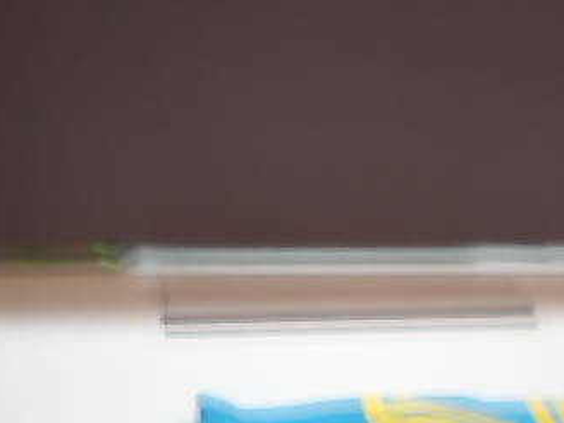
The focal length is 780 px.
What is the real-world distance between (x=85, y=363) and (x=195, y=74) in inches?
10.97

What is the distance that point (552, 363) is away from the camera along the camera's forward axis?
2.228 ft

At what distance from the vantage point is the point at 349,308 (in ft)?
2.474

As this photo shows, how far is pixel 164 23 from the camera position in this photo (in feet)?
2.347

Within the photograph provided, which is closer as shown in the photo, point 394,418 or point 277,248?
point 394,418

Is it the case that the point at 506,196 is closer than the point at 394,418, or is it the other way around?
the point at 394,418

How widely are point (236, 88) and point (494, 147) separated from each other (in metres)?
0.276

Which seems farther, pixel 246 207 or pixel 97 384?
pixel 246 207

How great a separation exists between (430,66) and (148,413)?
0.417 meters

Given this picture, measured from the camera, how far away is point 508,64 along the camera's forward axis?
76.4 centimetres

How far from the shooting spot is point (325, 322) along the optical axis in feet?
2.379

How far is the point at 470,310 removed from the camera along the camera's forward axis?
30.12 inches

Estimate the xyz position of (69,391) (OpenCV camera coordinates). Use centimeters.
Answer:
(-15.9, 13.6, 60.5)

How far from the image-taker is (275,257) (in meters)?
0.859

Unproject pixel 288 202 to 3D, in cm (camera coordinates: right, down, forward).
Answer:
(0.6, -1.0, 81.9)

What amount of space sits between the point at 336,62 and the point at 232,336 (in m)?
0.274

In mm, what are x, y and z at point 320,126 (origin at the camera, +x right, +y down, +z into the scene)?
(39, -85, 779)

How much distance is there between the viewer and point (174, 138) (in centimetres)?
77.1

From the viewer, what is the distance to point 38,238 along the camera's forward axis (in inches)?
31.89

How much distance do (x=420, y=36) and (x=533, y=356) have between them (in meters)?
0.318

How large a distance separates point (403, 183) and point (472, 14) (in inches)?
7.32
